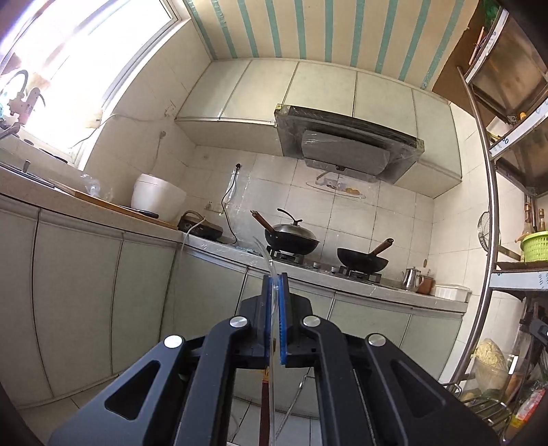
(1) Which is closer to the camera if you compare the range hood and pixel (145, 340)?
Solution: Pixel (145, 340)
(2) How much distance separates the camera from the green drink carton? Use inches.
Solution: I can't find the green drink carton in this picture.
